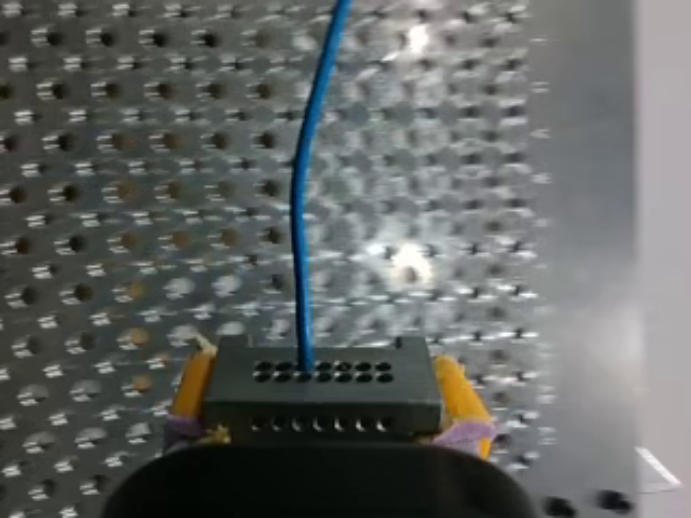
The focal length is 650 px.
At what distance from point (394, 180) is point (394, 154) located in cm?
1.1

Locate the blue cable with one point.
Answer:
(296,216)

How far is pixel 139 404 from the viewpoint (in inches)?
10.48

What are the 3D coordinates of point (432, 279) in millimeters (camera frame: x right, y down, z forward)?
(39, 9, 291)

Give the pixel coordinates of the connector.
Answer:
(324, 402)

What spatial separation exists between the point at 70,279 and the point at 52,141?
0.180 ft

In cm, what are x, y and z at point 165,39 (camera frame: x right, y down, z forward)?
(-7.2, -8.7, 26.0)

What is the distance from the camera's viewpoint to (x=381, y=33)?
27.9 centimetres

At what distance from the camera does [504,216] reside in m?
0.297

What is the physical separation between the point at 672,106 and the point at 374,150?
0.153m

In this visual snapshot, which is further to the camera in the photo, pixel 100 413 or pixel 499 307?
pixel 499 307

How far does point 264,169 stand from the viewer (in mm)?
271

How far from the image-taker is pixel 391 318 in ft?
0.946

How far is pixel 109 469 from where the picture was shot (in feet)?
0.868

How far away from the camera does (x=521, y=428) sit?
0.305 metres

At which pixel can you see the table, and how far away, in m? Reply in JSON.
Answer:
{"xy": [18, 216], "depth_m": 0.251}

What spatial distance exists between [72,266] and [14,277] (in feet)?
0.073

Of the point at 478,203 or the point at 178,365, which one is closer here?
the point at 178,365

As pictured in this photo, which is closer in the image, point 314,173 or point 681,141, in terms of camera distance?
point 314,173

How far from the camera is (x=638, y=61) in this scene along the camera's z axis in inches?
12.14
